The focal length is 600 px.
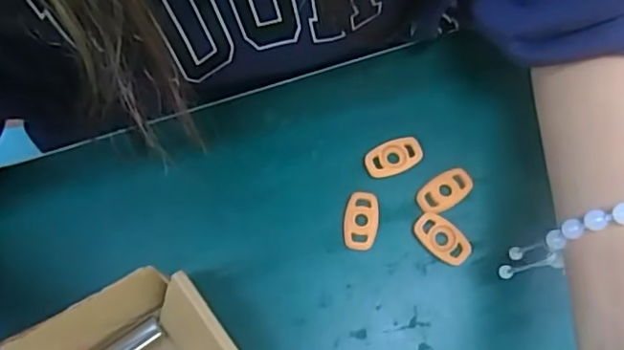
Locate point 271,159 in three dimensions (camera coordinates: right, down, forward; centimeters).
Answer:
(-2.4, -0.9, 34.8)

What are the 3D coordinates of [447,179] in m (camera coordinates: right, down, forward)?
(0.076, 0.002, 0.338)

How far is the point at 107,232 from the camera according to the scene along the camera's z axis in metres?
0.34

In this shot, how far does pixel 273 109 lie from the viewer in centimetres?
35.5

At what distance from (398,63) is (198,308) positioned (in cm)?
18.8

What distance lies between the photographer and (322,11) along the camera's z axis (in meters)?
0.32

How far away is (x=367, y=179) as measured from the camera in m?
0.34

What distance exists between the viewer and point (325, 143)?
35.1cm

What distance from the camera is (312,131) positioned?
35.3 cm

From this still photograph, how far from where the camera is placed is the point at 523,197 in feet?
1.08

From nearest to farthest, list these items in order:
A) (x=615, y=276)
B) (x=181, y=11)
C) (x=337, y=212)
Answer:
(x=615, y=276), (x=181, y=11), (x=337, y=212)

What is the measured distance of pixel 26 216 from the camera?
0.33 meters

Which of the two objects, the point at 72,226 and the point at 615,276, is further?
the point at 72,226

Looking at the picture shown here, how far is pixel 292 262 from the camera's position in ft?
1.10

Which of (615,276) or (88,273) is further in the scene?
(88,273)

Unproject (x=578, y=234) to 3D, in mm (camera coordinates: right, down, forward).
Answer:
(106, 24, 238)

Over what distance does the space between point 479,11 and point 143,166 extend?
8.04 inches

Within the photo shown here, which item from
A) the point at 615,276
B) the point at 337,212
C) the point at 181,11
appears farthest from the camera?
the point at 337,212

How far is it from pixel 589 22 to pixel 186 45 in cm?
20.1

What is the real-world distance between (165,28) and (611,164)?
22.6 cm

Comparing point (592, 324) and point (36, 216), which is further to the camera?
point (36, 216)

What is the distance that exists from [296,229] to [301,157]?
42 millimetres

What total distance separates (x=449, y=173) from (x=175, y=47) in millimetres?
167
